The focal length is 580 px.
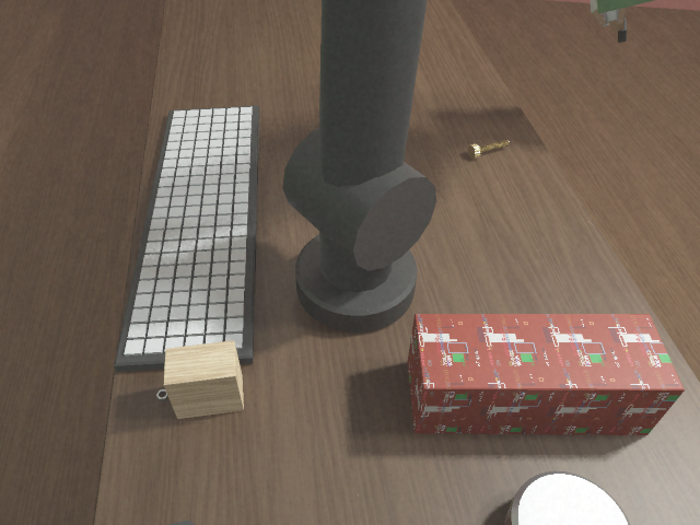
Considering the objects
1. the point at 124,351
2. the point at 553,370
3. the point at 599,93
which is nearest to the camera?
the point at 553,370

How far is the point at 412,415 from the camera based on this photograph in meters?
0.519

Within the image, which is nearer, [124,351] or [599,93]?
[124,351]

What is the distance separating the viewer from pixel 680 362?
0.565m

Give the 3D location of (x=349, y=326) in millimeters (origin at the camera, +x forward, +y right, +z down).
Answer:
(570, -1, 62)

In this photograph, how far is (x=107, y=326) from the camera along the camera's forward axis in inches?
55.26

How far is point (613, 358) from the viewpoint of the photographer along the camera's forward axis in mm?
477

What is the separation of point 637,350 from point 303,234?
0.359 metres

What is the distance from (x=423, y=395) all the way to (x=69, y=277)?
1.323 m

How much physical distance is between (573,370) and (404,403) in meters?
0.147

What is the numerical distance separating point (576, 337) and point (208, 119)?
561 mm

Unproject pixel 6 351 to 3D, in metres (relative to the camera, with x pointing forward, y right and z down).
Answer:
(1.348, -0.821, 0.213)

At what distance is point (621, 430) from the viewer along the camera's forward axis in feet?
1.661

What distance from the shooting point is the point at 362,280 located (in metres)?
0.561

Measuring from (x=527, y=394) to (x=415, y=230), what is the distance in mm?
167

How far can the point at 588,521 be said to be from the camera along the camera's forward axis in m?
0.429

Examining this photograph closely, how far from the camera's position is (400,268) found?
0.594 m

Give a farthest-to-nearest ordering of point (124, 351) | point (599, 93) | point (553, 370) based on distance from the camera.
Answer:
point (599, 93)
point (124, 351)
point (553, 370)

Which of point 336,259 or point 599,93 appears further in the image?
point 599,93

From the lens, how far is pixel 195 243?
641 millimetres

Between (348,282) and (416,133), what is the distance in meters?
0.332

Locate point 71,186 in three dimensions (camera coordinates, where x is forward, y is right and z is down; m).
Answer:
(1.765, -0.864, -0.236)
